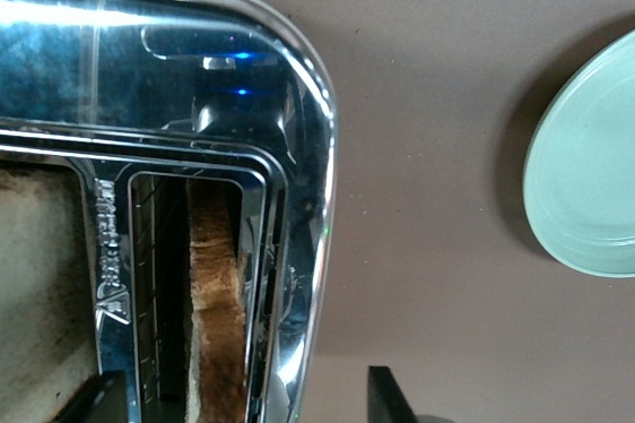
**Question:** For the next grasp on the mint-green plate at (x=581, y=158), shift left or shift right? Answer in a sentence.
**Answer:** The answer is right.

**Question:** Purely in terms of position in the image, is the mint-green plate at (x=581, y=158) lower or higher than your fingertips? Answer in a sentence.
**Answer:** The mint-green plate at (x=581, y=158) is higher in the image.

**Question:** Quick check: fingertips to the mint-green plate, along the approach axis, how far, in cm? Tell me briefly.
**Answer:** 16.5cm forward.

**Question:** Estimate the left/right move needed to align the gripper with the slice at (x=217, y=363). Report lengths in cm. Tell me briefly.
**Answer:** Best guess: 0.6cm to the left.

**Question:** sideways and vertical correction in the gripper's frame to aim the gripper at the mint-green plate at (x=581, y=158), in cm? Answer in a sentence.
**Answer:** Go 23.5cm to the right and 9.0cm up.

